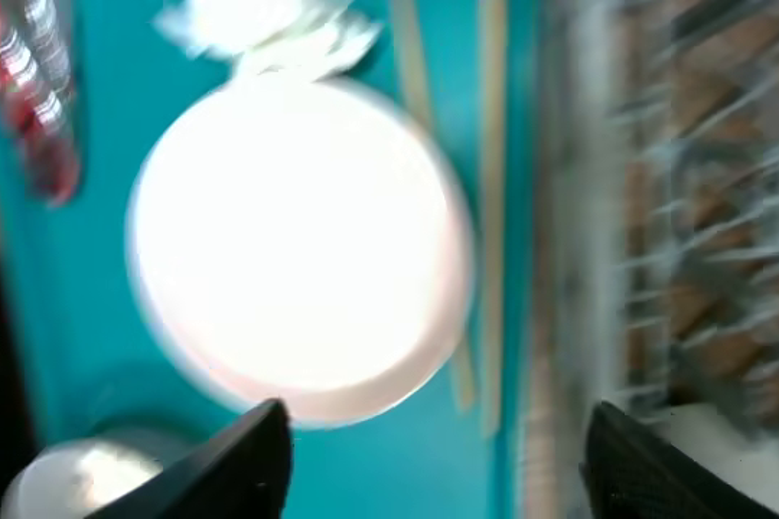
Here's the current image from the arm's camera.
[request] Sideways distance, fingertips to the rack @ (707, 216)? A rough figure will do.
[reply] 13 cm to the right.
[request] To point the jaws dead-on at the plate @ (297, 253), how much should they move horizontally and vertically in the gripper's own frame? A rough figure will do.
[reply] 8 cm to the left / 4 cm down.
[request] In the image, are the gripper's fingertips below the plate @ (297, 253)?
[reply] Yes.
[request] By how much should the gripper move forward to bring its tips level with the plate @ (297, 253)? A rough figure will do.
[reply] Around 17 cm.
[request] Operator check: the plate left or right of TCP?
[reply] Left.
